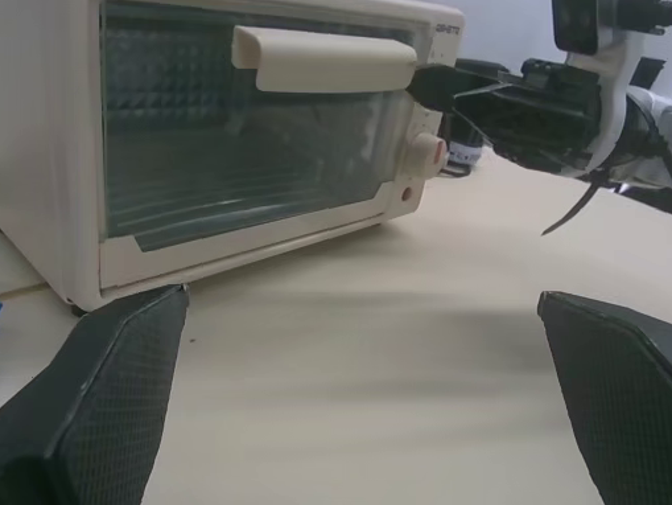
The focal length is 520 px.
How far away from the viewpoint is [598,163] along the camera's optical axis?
11.90 inches

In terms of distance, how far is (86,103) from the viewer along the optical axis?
0.217 m

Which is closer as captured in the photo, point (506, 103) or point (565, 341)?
point (565, 341)

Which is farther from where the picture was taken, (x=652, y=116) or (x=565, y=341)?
(x=652, y=116)

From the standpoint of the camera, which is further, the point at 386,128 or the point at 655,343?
the point at 386,128

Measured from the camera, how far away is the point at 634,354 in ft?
0.240

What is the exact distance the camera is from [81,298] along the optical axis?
0.253 metres

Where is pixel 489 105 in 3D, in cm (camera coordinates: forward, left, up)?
(30.2, -8.7, 8.4)

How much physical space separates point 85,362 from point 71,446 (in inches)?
0.45

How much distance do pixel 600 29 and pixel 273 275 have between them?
0.776 feet

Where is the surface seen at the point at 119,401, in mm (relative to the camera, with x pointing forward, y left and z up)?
(68, 29, -20)

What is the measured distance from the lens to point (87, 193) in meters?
0.234

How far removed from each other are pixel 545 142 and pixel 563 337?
0.232 metres

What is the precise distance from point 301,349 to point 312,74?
148mm

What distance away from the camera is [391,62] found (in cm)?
31.0

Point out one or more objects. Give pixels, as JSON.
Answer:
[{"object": "toaster oven", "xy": [190, 128]}]

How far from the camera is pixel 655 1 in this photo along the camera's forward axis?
0.850ft

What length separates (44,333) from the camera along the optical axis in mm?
266
